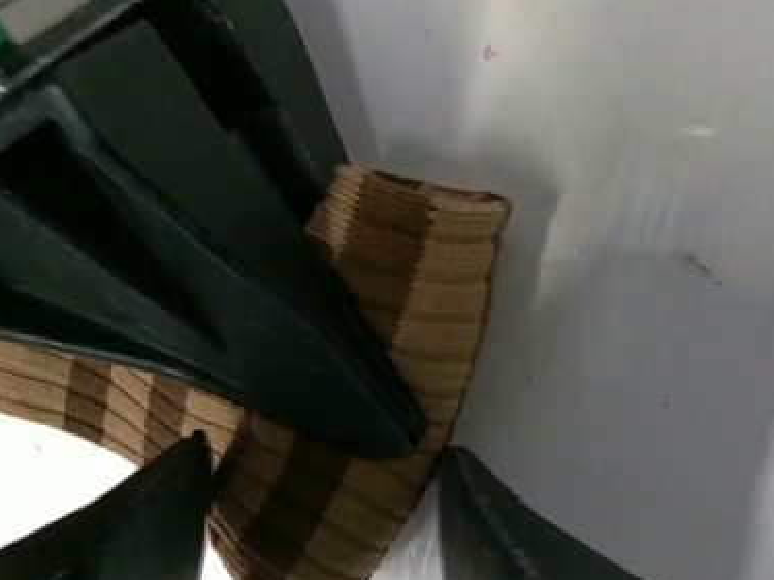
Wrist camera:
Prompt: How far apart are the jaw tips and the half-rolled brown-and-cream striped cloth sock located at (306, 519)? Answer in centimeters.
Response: around 1.1 cm

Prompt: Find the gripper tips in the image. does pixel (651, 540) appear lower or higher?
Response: lower

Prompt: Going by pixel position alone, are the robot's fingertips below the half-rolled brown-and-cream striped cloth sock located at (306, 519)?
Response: no

